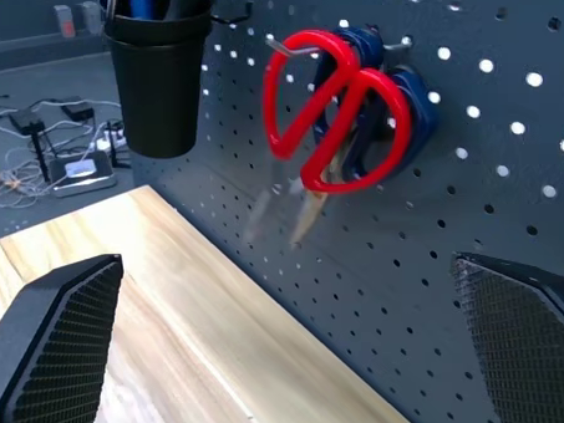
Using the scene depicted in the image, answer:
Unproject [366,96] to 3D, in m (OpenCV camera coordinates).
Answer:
(0.043, -0.058, 0.256)

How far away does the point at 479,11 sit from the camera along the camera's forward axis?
231 millimetres

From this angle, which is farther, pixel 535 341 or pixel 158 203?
pixel 158 203

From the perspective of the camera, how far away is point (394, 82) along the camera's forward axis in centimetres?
26.1

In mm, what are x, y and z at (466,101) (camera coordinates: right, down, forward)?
(90, -54, 252)

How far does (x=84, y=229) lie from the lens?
57.3cm

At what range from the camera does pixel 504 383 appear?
8.9 centimetres

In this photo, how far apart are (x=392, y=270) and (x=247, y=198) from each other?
0.175 metres

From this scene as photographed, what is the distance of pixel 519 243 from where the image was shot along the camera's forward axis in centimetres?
25.7

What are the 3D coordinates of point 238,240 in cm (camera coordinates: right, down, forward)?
(-4.6, 3.1, 51.3)

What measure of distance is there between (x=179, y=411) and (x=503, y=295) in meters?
0.347

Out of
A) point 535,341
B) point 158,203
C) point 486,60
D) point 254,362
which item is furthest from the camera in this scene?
point 158,203

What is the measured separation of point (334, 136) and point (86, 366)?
20.6 centimetres

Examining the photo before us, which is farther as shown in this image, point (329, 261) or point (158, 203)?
point (158, 203)

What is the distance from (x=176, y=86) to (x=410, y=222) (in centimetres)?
18.6

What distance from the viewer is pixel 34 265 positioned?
0.519 metres

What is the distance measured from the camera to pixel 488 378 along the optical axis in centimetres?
9.5

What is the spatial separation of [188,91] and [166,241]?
0.243 metres

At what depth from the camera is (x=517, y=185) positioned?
0.812ft

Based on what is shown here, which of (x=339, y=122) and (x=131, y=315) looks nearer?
(x=339, y=122)

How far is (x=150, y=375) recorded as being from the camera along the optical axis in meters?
0.408

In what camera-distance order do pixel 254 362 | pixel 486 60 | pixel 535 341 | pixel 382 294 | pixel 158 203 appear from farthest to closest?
pixel 158 203, pixel 254 362, pixel 382 294, pixel 486 60, pixel 535 341

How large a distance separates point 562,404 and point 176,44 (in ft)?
1.013
